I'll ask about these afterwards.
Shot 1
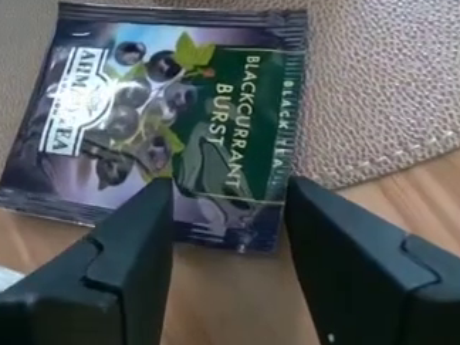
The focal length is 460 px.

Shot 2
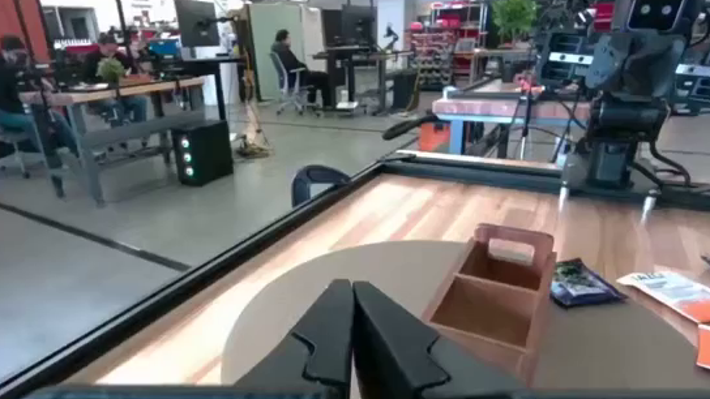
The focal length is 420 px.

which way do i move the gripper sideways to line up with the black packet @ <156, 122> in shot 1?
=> left
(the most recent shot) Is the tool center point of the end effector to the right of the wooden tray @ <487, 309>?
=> no
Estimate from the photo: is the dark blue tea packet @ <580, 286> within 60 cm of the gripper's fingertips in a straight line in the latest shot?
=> yes
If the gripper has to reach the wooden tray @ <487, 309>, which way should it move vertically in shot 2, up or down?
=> down
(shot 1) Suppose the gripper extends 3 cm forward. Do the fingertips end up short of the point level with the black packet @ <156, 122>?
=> no
